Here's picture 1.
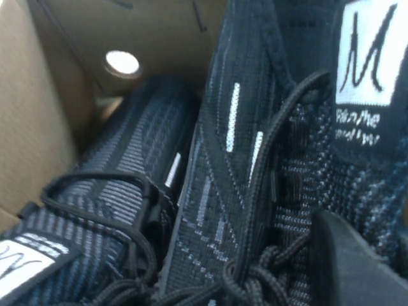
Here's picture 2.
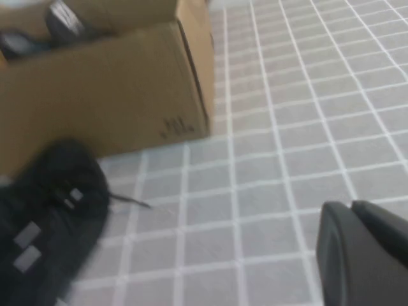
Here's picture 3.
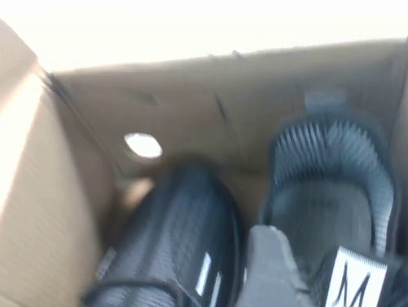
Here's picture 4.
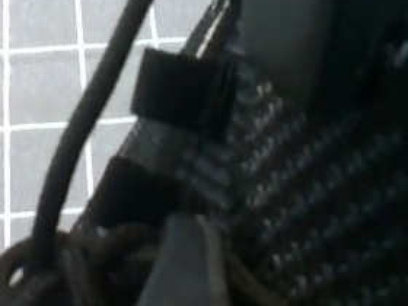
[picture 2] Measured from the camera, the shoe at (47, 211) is thirty-two centimetres away.
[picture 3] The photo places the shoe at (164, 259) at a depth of thirty centimetres.
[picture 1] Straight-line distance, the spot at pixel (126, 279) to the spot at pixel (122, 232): three centimetres.
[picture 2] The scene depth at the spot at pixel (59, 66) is thirty-six centimetres.
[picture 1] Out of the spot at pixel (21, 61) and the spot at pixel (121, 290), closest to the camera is the spot at pixel (121, 290).
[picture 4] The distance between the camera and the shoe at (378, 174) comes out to ten centimetres.
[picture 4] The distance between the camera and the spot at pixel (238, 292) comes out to eleven centimetres.
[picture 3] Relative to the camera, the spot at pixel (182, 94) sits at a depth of thirty centimetres.
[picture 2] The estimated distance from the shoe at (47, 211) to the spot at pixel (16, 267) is six centimetres.
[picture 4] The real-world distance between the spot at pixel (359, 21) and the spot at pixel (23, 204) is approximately thirty-four centimetres.
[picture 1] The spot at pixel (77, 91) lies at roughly thirty centimetres from the camera.
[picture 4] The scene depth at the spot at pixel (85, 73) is forty-five centimetres.
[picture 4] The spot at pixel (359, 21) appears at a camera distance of nine centimetres.
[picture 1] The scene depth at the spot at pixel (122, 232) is twenty centimetres.
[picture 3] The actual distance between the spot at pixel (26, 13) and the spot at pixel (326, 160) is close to forty-four centimetres.
